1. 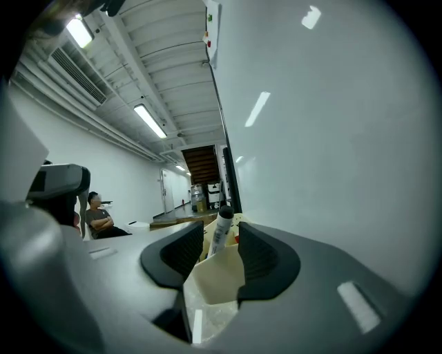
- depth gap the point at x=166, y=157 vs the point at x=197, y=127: 0.96 m
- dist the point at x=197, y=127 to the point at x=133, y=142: 1.48 m
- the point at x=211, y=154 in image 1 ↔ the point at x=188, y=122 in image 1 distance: 1.52 m
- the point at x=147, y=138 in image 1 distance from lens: 2.29 m
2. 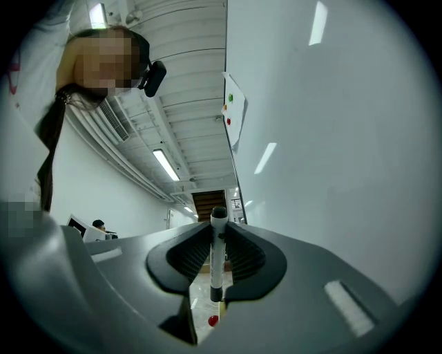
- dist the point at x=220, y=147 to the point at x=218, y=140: 0.16 m
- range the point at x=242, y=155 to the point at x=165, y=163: 1.80 m
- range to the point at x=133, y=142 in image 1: 1.82 m
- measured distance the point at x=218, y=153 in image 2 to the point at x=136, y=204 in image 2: 2.35 m
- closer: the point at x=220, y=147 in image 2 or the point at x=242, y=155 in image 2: the point at x=242, y=155 in image 2
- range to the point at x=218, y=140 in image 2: 1.81 m
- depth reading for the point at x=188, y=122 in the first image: 2.17 m
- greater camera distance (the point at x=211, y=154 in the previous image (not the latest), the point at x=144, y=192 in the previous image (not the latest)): the point at x=211, y=154 in the previous image (not the latest)
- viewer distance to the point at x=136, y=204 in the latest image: 2.10 m
